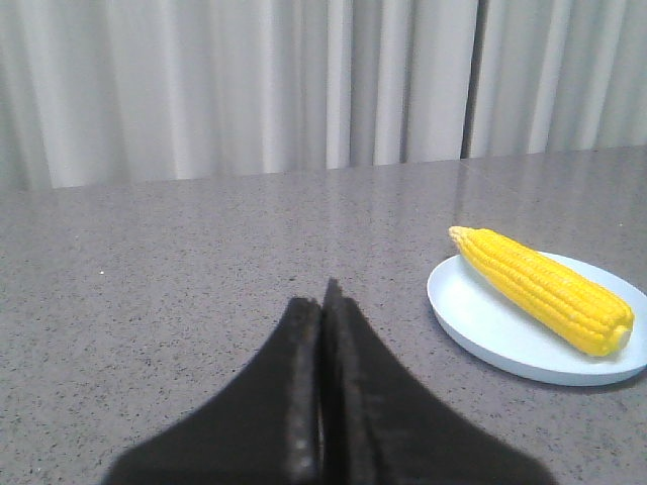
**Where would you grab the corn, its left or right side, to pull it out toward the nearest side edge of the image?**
Right

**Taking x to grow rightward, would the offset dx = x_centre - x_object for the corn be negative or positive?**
Negative

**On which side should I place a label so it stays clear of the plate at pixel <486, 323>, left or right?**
Left

